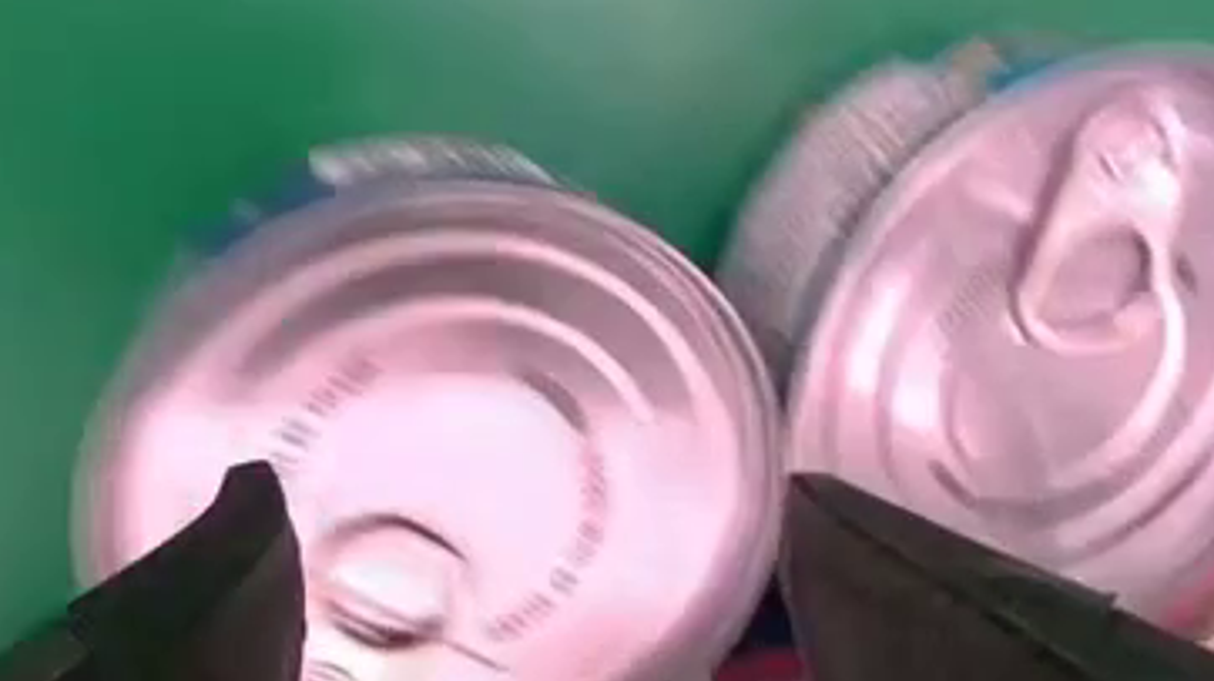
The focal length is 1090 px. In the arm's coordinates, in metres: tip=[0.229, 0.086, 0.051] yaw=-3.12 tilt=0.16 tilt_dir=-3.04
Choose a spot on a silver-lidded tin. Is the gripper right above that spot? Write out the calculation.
Silver-lidded tin: at (444, 454)
Going straight down, the gripper lands at: (511, 420)
Offset right in the picture ≈ -0.008 m
Offset up in the picture ≈ -0.004 m
Picture right, in the arm's axes = (cos(yaw), sin(yaw)) = (cos(-3.12), sin(-3.12)) = (-1.000, -0.022)
Picture up, in the arm's axes = (-sin(yaw), cos(yaw)) = (0.022, -1.000)
Move = offset right · picture right + offset up · picture up = -0.008 · (-1.000, -0.022) + (-0.004) · (0.022, -1.000) = (0.008, 0.004) m
New position = tip + move = (0.229, 0.086) + (0.008, 0.004) = (0.237, 0.090) m
Distance to move = √(0.008² + 0.004²) = 0.009 m
Lined up (within 0.02 m)? 0.009 < 0.02, so yes
